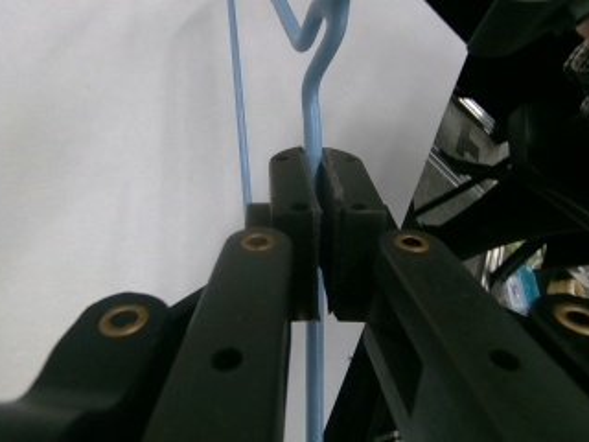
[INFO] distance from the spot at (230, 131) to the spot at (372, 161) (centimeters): 12.6
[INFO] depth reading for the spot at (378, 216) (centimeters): 8.7
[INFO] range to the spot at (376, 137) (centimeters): 34.7
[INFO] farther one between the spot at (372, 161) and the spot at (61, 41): spot at (372, 161)
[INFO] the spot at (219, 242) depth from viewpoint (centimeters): 24.3
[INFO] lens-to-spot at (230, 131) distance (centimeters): 27.1
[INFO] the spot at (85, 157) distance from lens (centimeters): 21.6
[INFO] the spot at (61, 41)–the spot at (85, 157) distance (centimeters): 7.4
